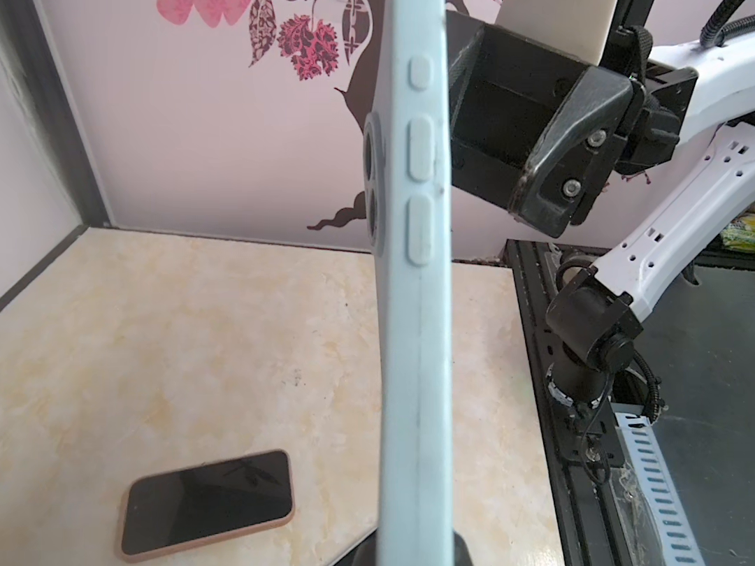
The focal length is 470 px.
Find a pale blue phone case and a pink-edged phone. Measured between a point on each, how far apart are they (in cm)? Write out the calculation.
Pale blue phone case: at (410, 113), depth: about 8.0 cm
Pink-edged phone: at (186, 509), depth: about 43.4 cm
Gap in the image plane: about 29.3 cm
Depth gap = 43.4 - 8.0 = 35.4 cm
Distance = sqrt(gap in the image plane^2 + depth gap^2) = sqrt(29.3^2 + 35.4^2) = 46.0 cm
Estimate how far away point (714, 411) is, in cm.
57.0
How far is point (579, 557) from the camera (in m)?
0.440
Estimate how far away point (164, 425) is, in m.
0.510
